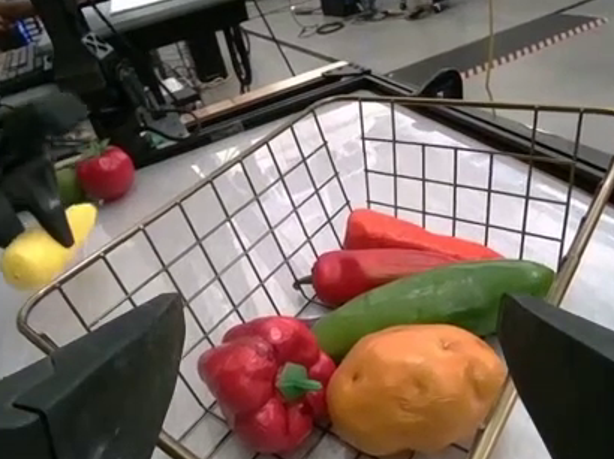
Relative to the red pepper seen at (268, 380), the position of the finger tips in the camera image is higher.
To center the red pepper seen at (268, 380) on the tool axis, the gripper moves 25 millimetres left and 109 millimetres down.
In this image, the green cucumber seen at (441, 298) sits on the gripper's right.
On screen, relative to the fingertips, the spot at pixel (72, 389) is lower.
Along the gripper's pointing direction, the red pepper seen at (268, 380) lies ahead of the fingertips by 119 millimetres.
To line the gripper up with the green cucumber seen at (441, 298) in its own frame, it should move 77 millimetres right and 85 millimetres down.
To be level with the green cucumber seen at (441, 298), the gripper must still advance 166 millimetres.
